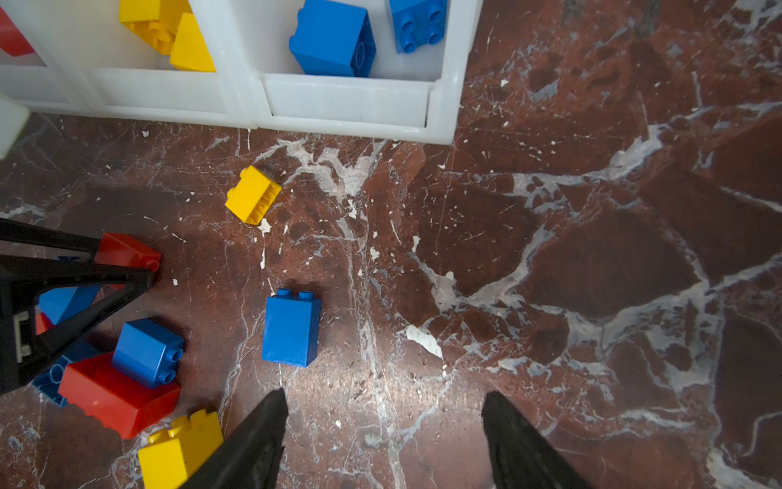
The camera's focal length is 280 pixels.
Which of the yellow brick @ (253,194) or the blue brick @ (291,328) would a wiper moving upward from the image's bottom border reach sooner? the blue brick
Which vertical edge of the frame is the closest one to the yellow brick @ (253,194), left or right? left
